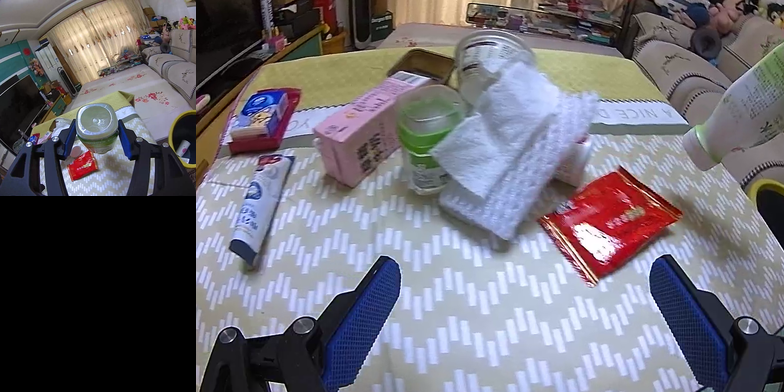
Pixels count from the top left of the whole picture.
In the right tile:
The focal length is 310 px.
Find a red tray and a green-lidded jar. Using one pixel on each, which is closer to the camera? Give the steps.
Red tray: at (266, 142), depth ≈ 23.7 cm
Green-lidded jar: at (426, 137), depth ≈ 20.7 cm
Compare the depths: 20.7 < 23.7
Closer: green-lidded jar
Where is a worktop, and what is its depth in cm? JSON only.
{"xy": [474, 348], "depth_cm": 16.2}
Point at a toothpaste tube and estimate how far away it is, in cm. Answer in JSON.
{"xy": [258, 209], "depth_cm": 16.7}
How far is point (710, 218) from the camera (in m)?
0.27
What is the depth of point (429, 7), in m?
2.41
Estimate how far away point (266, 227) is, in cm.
17.3
